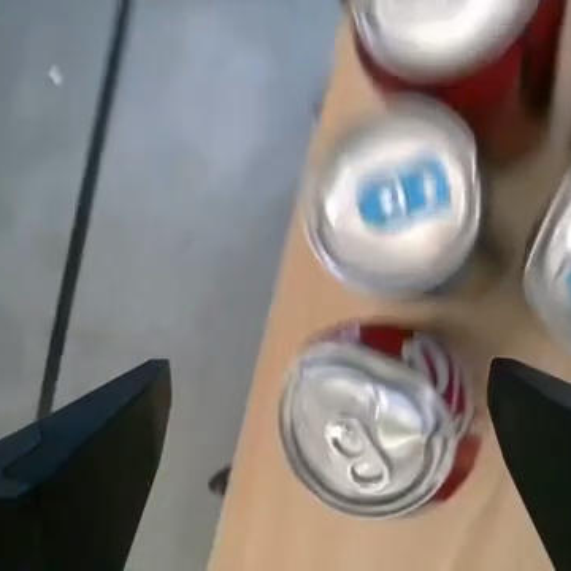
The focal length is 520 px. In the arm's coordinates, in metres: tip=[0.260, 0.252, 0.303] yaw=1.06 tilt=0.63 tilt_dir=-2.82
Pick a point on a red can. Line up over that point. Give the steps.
Red can: pixel (463, 53)
Spot straight below the gripper: (380, 366)
Offset right in the image ≈ 0.025 m
Offset up in the image ≈ 0.086 m
Image right, in the arm's axes = (cos(yaw), sin(yaw)) = (cos(1.06), sin(1.06)) = (0.489, 0.872)
Image up, in the arm's axes = (-sin(yaw), cos(yaw)) = (-0.872, 0.489)
Move = offset right * image right + offset up * image up = 0.025 * (0.489, 0.872) + 0.086 * (-0.872, 0.489) = (-0.063, 0.064) m
Target = tip + move = (0.260, 0.252) + (-0.063, 0.064) = (0.197, 0.316) m
Length of the move = sqrt((-0.063)^2 + 0.064^2) = 0.090 m
Lined up to begin with (within 0.02 m)? 0.090 >= 0.02, so no
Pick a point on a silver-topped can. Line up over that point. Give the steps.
Silver-topped can: pixel (392, 191)
Spot straight below the gripper: (380, 366)
Offset right in the image ≈ 0.008 m
Offset up in the image ≈ 0.047 m
Image right, in the arm's axes = (cos(yaw), sin(yaw)) = (cos(1.06), sin(1.06)) = (0.489, 0.872)
Image up, in the arm's axes = (-sin(yaw), cos(yaw)) = (-0.872, 0.489)
Move = offset right * image right + offset up * image up = 0.008 * (0.489, 0.872) + 0.047 * (-0.872, 0.489) = (-0.037, 0.030) m
Target = tip + move = (0.260, 0.252) + (-0.037, 0.030) = (0.223, 0.282) m
Length of the move = sqrt((-0.037)^2 + 0.030^2) = 0.048 m
Lined up to begin with (within 0.02 m)? 0.048 >= 0.02, so no
